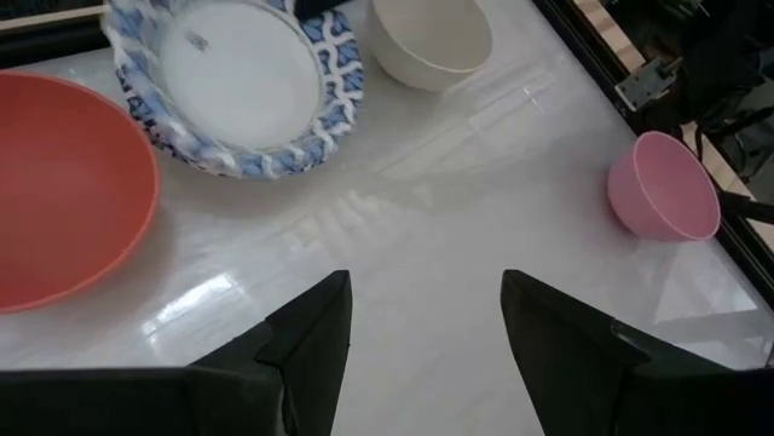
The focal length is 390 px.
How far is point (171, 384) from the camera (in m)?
0.04
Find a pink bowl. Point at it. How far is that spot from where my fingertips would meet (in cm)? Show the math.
Where the fingertips would meet: pixel (426, 291), depth ≈ 11.0 cm
Pink bowl: pixel (662, 195), depth ≈ 55.4 cm
Forward = object depth - fingertip depth = 55.4 - 11.0 = 44.4 cm
Right of the fingertips ≈ 37.8 cm
Down from the fingertips ≈ -5.8 cm
Distance = √(forward² + right² + down²) = √(44.4² + 37.8² + (-5.8)²) = 58.6 cm
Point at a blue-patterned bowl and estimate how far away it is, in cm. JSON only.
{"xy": [136, 18], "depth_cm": 28.3}
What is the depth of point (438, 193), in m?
0.43
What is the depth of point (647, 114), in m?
0.60
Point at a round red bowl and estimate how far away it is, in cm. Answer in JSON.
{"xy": [79, 171], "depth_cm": 28.3}
